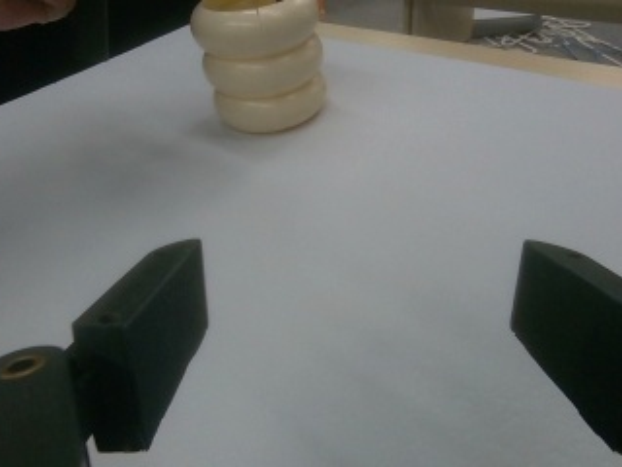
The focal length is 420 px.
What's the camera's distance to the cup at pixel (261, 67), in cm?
About 32.7 cm.
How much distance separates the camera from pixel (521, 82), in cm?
About 38.9 cm.
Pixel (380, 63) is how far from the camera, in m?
About 0.455 m.
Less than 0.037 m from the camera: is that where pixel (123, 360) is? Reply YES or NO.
NO.
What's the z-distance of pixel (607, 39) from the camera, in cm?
About 193.0 cm.
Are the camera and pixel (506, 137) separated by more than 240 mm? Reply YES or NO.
YES.
